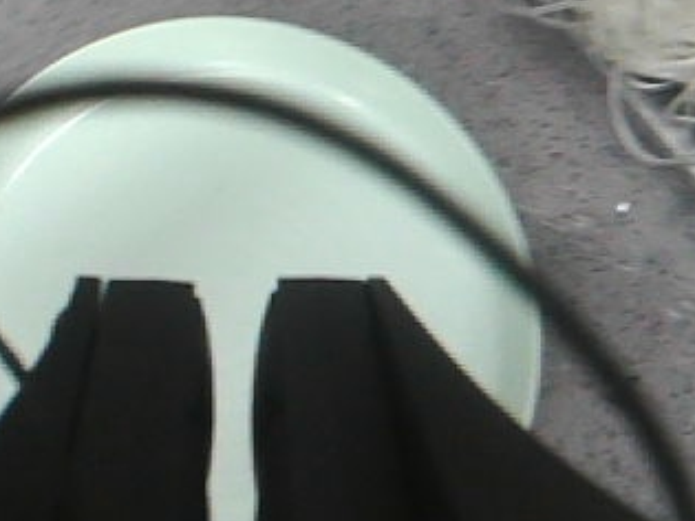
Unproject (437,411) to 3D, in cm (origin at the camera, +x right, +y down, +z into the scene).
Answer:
(0.7, 1.2, 9.0)

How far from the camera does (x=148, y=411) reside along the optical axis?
9.1cm

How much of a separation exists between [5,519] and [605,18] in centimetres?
23.9

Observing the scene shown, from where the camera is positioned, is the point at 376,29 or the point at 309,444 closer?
the point at 309,444

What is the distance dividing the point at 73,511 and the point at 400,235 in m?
0.262

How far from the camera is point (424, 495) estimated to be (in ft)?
0.278

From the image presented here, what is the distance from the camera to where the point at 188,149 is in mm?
340

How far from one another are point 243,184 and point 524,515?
268 mm

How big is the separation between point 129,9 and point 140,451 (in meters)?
0.288

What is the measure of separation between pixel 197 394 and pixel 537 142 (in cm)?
26.7

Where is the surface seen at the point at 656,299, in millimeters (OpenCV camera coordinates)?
(91, 10, 339)

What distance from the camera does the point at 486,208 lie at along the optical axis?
32.9 cm

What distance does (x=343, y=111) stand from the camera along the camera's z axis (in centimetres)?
34.1

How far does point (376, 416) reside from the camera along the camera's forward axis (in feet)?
0.319

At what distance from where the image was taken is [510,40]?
0.353 m

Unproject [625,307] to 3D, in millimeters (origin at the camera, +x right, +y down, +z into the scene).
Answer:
(82, 13, 338)

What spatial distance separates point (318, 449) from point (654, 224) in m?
0.268

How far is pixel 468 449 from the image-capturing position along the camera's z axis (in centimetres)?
8.5

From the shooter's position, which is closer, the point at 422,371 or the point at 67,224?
the point at 422,371

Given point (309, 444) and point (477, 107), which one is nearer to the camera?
point (309, 444)

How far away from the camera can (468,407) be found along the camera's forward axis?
90mm
